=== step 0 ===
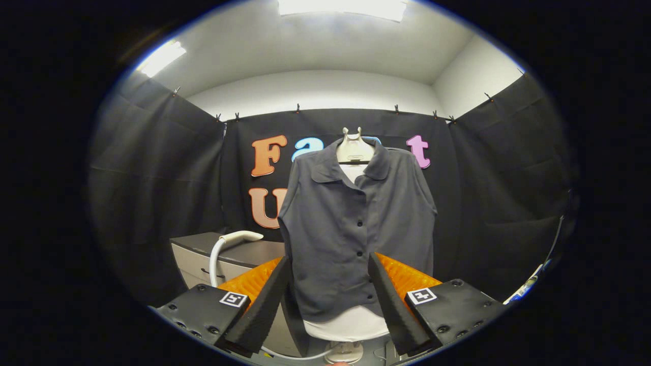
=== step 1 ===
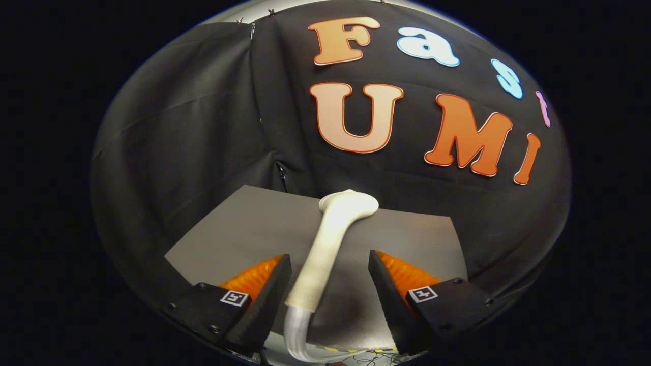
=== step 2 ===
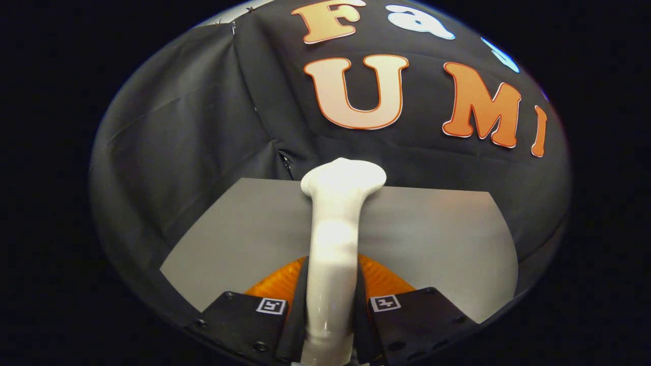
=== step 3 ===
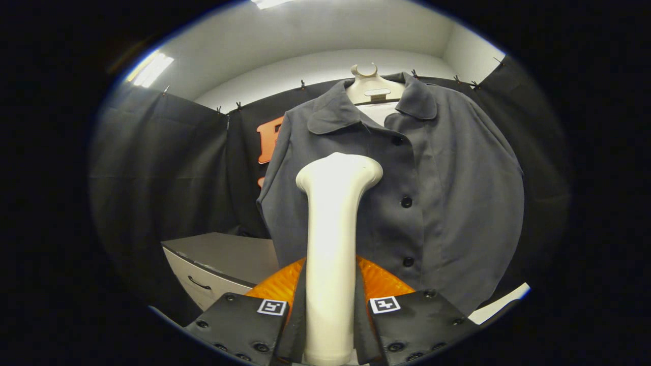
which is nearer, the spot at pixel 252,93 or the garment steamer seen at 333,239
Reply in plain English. Should be the garment steamer seen at 333,239.
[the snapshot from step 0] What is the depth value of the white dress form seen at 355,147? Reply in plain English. Approximately 53.7 cm.
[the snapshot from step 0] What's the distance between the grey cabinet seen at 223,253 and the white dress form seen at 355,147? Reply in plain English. They're about 64.2 cm apart.
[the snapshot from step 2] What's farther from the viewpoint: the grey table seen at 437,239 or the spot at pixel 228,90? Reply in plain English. That would be the spot at pixel 228,90.
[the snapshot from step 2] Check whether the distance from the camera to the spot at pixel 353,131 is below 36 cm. No.
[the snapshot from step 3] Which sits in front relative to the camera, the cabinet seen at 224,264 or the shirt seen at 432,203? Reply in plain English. the shirt
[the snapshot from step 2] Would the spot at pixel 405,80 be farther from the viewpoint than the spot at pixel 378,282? Yes.
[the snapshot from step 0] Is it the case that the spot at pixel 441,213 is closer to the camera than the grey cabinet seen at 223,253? No.
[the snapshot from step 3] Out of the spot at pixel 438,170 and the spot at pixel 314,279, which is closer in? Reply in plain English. The spot at pixel 314,279 is closer to the camera.
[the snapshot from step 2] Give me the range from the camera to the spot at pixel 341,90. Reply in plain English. About 49.2 cm from the camera.
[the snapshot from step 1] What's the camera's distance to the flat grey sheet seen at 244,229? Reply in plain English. Estimated at 28.4 cm.
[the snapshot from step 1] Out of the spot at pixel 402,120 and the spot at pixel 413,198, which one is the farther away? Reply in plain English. The more distant is the spot at pixel 413,198.
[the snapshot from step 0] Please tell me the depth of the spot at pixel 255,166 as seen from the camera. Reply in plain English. Close to 120.3 cm.
